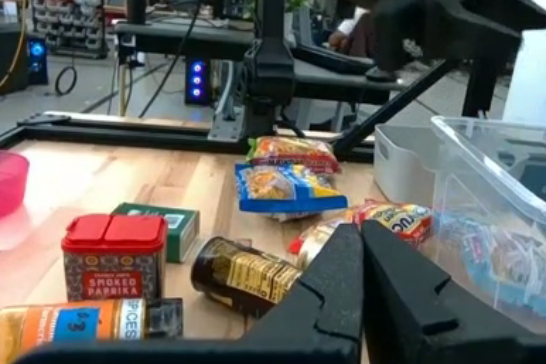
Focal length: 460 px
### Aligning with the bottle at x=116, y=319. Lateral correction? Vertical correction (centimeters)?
Left by 13.4 cm, then down by 13.6 cm

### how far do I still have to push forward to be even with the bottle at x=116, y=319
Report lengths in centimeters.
Approx. 13.7 cm

